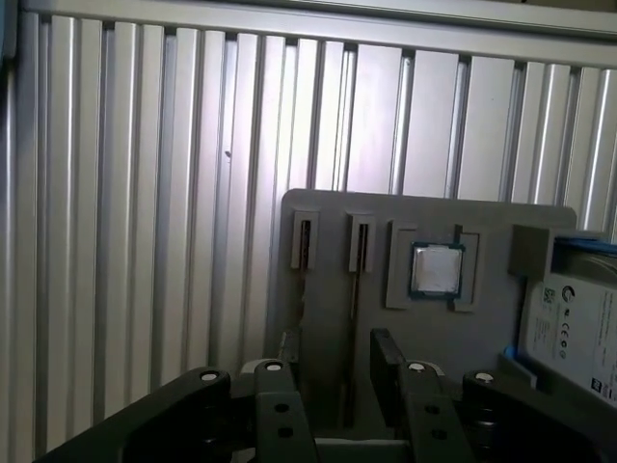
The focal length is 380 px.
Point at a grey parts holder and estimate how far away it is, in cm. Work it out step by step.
Pixel: (343, 274)
Edge pixels: (271, 309), (517, 325)
Apparent size = sqrt((517 - 271)^2 + (325 - 309)^2) = 247 px
True size: about 17.3 cm
Distance = focal length * true size / apparent size = 380 * 17.3 / 247 = 26.6 cm
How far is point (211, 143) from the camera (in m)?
0.255
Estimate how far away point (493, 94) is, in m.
0.259
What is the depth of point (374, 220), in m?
0.234
